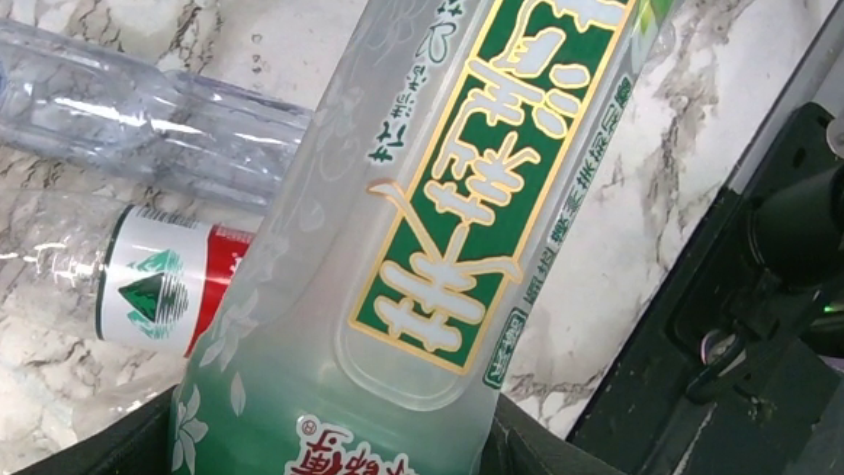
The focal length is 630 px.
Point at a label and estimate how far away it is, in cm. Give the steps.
Pixel: (148, 285)
Endpoints: (152, 350), (186, 216)
Size in the image = √((186 - 152)² + (350 - 216)²) = 138 px
True size ≈ 6.0 cm
Distance from the camera = focal length · true size / size in the image = 630 · 6.0 / 138 = 27.4 cm
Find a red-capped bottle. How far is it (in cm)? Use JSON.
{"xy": [70, 268], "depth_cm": 27.0}
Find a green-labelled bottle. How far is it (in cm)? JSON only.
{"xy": [419, 240], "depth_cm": 10.3}
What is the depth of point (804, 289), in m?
0.370
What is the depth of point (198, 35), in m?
0.344
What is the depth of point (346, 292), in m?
0.102
